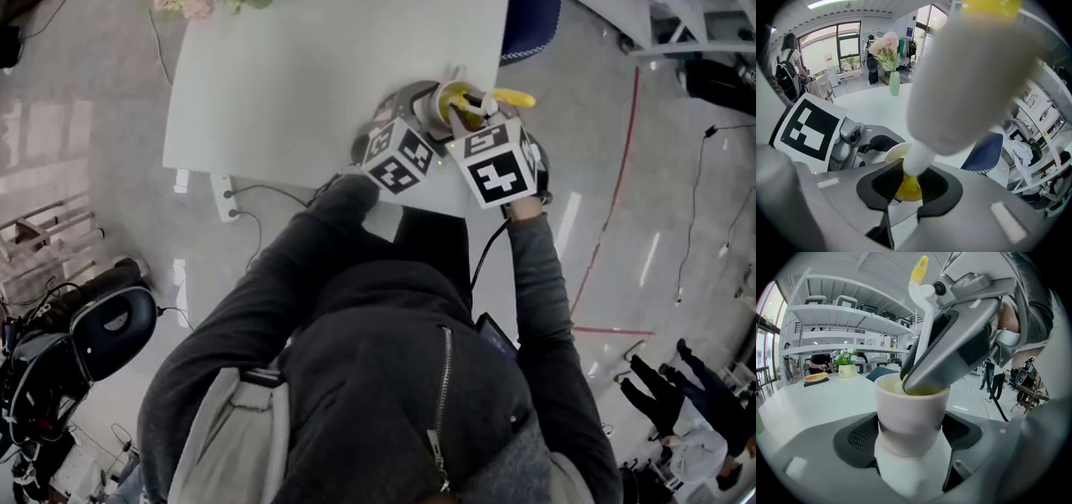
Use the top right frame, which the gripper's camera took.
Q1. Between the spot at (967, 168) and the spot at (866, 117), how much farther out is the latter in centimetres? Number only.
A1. 6.2

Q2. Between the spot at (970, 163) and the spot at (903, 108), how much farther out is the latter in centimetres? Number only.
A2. 12.1

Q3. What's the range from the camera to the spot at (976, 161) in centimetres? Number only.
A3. 21.6

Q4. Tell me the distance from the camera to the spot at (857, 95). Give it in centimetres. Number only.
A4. 36.0

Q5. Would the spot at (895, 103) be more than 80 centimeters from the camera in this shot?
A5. No.

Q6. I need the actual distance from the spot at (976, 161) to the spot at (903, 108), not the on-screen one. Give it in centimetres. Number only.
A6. 36.4

